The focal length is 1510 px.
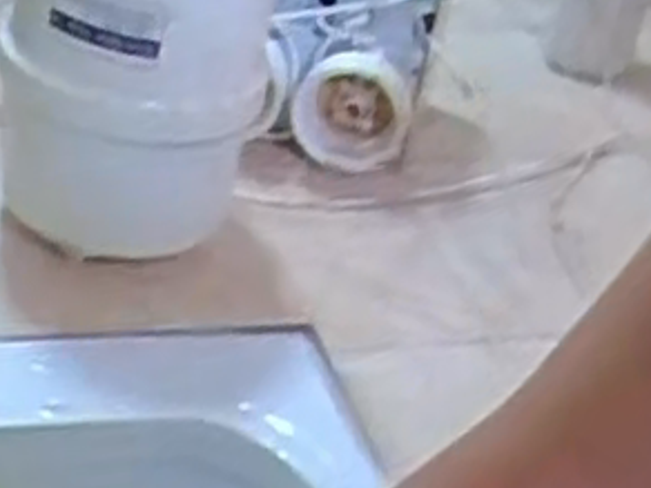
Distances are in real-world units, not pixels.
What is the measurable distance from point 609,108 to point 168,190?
0.610m

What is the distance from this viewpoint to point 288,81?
1526mm

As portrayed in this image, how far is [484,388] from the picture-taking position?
4.414ft

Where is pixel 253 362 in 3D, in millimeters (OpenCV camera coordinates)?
(-61, 100, 1281)

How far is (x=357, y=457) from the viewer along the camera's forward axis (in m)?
1.279

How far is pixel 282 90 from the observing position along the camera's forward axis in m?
1.505

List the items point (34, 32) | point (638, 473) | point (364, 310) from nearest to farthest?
point (638, 473) → point (34, 32) → point (364, 310)

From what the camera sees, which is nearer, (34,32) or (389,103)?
(34,32)

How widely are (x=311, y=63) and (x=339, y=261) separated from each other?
0.670 feet

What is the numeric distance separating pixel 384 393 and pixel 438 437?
0.060 metres

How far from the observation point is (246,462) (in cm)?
124.1

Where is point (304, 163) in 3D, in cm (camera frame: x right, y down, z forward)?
(-2.2, -8.1, 153.7)

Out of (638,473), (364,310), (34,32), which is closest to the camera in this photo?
(638,473)

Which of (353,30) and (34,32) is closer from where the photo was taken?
(34,32)

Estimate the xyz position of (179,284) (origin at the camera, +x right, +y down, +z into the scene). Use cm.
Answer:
(-13.5, 3.7, 140.0)

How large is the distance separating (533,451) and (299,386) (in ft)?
2.952

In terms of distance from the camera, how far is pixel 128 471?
1.204m

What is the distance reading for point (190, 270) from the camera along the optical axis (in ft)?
4.539

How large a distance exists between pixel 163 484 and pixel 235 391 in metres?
0.104

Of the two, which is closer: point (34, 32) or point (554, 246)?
point (34, 32)

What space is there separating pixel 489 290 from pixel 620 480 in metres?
1.048

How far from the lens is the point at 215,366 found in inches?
49.92

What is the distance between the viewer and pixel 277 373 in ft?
4.204
